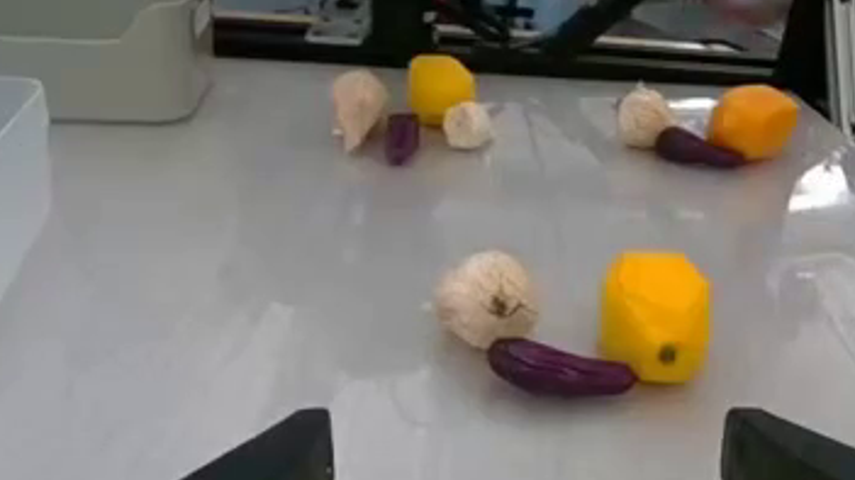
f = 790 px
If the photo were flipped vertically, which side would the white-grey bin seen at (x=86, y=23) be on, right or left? left
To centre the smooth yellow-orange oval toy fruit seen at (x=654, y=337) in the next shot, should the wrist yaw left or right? right
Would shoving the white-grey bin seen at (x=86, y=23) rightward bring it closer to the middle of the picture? yes
